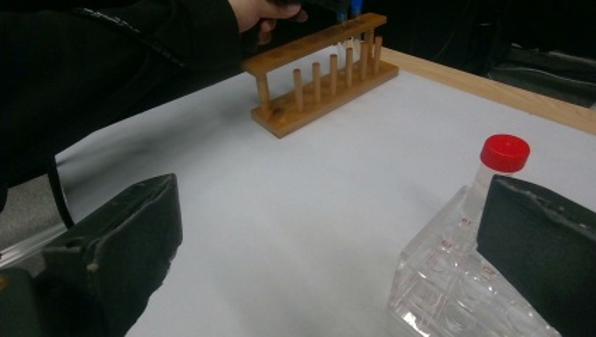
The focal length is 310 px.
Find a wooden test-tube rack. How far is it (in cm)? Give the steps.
Pixel: (286, 113)
Edges: (307, 37), (335, 109)
Size in pixels = √((335 - 307)² + (109 - 37)²) = 77 px
Actual size ≈ 10.2 cm
Depth = focal length × actual size / size in pixels = 310 × 10.2 / 77 = 41.1 cm
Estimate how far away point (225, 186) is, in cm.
34.0
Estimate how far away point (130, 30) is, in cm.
28.0
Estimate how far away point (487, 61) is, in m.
1.497
